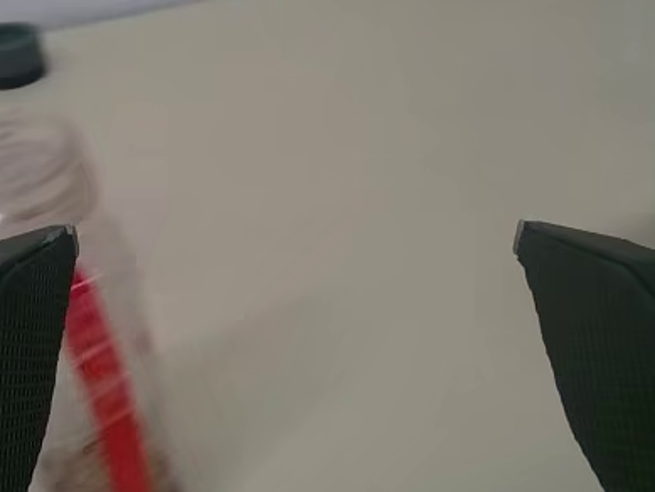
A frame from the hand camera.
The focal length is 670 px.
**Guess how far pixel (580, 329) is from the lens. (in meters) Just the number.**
0.090

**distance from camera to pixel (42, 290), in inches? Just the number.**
3.4

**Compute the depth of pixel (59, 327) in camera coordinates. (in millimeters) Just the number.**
92

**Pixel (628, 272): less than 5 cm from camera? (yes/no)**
no

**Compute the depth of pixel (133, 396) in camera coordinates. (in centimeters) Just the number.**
18.1

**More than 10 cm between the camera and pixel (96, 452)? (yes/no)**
yes

